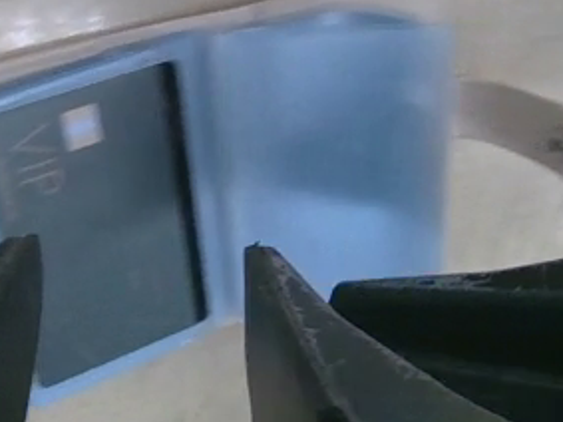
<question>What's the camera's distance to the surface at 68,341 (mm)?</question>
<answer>237 mm</answer>
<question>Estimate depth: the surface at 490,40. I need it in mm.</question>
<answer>270 mm</answer>
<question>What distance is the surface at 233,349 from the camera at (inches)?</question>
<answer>11.3 in</answer>
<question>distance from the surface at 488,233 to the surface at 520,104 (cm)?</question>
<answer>5.3 cm</answer>
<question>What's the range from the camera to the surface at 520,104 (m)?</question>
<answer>0.284 m</answer>
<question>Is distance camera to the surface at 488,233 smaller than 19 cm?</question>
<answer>No</answer>
